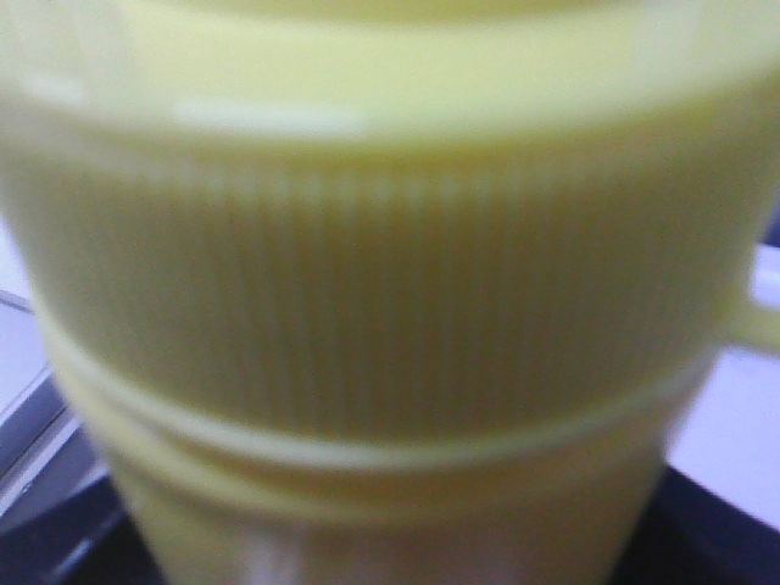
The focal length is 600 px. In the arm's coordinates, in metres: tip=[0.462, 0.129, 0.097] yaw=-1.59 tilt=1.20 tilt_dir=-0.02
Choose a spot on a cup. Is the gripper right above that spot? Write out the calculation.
Cup: at (388, 307)
Going straight down, the gripper lands at: (401, 468)
Gap right in the image ≈ -0.003 m
Gap up in the image ≈ 0.029 m
Image right, in the arm's axes = (cos(yaw), sin(yaw)) = (cos(-1.59), sin(-1.59)) = (-0.019, -1.000)
Image up, in the arm's axes = (-sin(yaw), cos(yaw)) = (1.000, -0.019)
Move = gap right · image right + gap up · image up = -0.003 · (-0.019, -1.000) + 0.029 · (1.000, -0.019) = (0.029, 0.002) m
Target = tip + move = (0.462, 0.129) + (0.029, 0.002) = (0.491, 0.131) m
Length of the move = √(0.029² + 0.002²) = 0.029 m
Lined up (within 0.02 m)? 0.029 ≥ 0.02, so no
